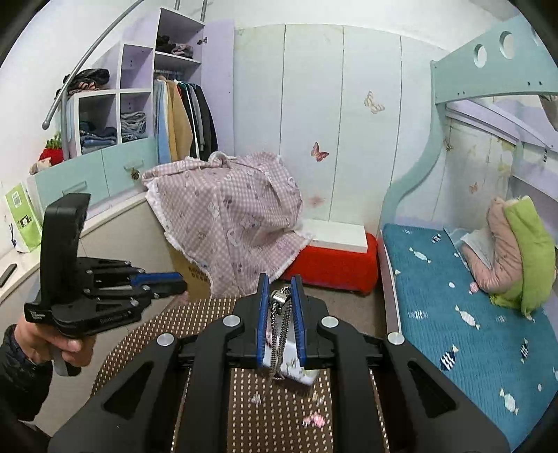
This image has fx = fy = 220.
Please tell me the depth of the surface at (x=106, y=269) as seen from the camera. I'd say 17.3 centimeters.
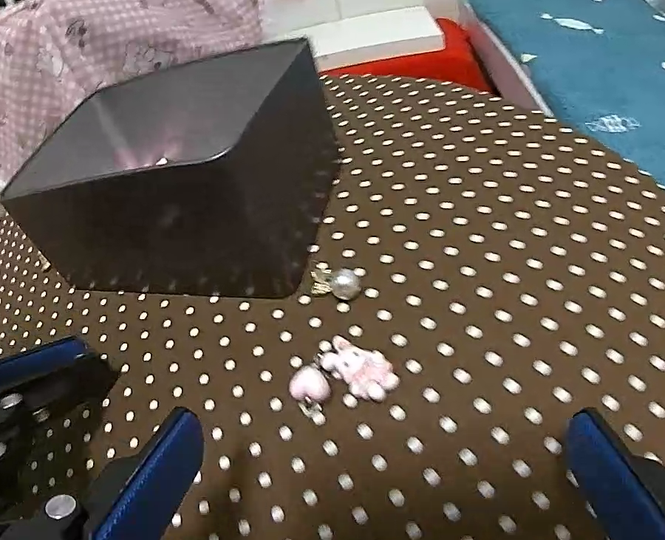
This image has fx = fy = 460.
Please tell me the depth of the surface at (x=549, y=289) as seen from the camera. I'd say 15.0 centimeters.
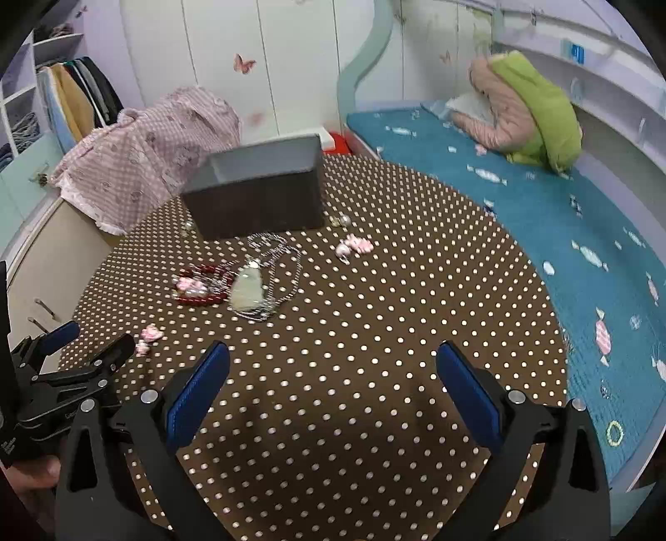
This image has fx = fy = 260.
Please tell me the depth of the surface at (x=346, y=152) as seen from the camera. I'd say 120.8 centimeters.
